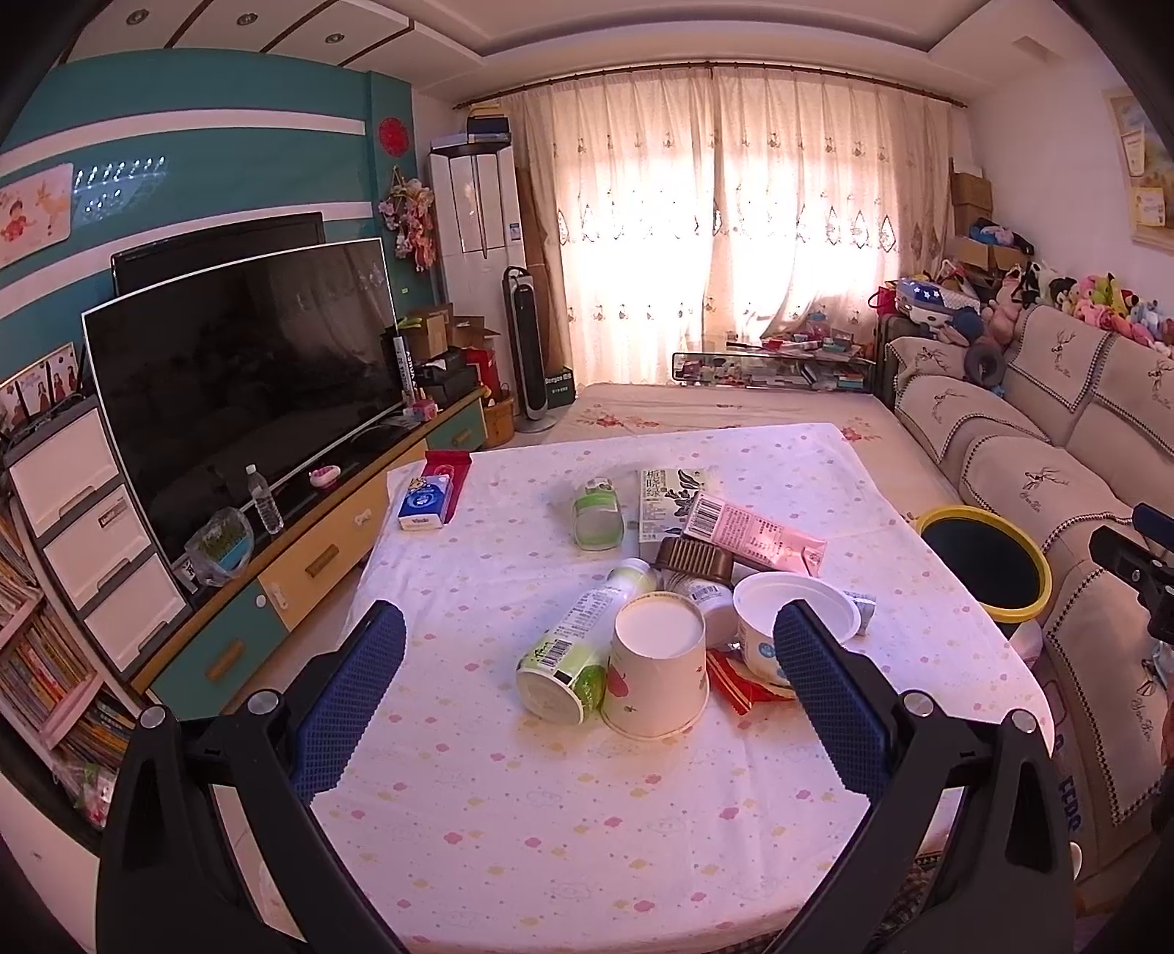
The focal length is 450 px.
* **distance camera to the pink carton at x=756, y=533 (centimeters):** 34.7
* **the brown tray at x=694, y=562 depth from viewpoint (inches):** 13.5
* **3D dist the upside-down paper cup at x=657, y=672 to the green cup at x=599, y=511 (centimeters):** 21.7
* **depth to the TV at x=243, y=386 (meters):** 1.241
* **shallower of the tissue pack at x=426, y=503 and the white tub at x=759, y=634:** white tub
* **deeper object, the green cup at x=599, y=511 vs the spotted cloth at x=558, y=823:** green cup
